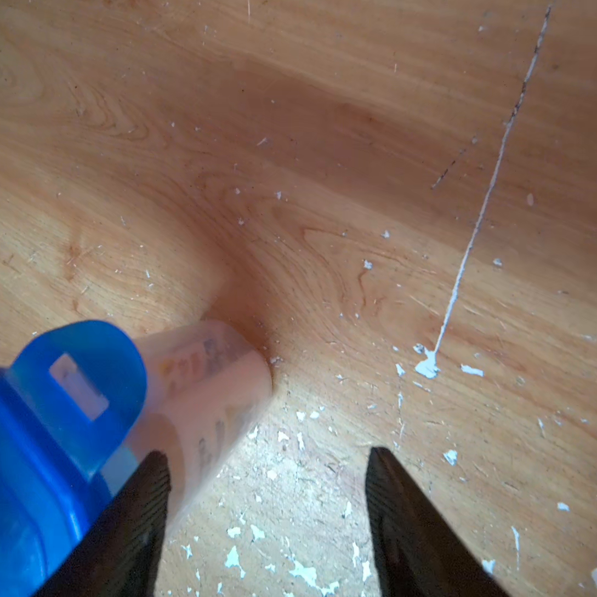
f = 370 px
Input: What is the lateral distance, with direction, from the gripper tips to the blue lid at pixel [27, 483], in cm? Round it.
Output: 7 centimeters to the left
